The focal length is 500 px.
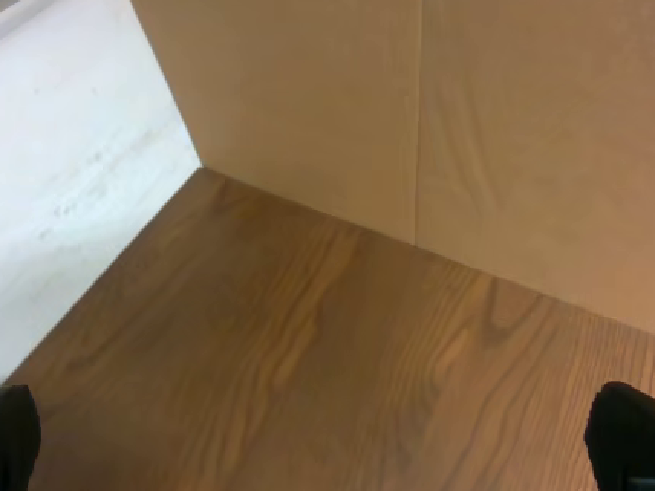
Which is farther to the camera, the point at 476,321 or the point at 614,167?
the point at 476,321

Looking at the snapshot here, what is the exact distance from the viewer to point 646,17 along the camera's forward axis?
359 millimetres

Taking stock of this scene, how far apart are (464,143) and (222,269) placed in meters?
0.40

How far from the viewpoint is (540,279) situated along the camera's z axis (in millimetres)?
649

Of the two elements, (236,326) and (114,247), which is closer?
(236,326)

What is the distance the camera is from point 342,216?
2.563 feet

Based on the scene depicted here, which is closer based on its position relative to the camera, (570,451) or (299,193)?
(570,451)

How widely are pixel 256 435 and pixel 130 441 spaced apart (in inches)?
6.35

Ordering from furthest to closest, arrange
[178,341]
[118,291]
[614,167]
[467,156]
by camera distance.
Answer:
[118,291], [178,341], [467,156], [614,167]

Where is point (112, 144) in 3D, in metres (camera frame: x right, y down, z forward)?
(-0.311, -0.146, 0.709)

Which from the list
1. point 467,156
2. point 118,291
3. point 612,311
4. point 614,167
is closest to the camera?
point 614,167

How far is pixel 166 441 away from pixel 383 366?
28.8cm

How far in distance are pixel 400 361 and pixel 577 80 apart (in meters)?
0.38

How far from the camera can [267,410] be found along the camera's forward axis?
2.033ft

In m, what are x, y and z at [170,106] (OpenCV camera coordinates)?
(-0.248, -0.220, 0.780)

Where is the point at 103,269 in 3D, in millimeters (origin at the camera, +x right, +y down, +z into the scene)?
(-356, 39, 779)

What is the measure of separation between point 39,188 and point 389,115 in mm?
455

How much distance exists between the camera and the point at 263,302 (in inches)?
28.05

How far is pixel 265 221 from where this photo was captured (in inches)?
31.58

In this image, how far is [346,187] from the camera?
2.340 feet

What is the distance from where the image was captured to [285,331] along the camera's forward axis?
2.238 ft

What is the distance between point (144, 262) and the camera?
0.78 meters

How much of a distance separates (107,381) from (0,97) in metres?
0.38
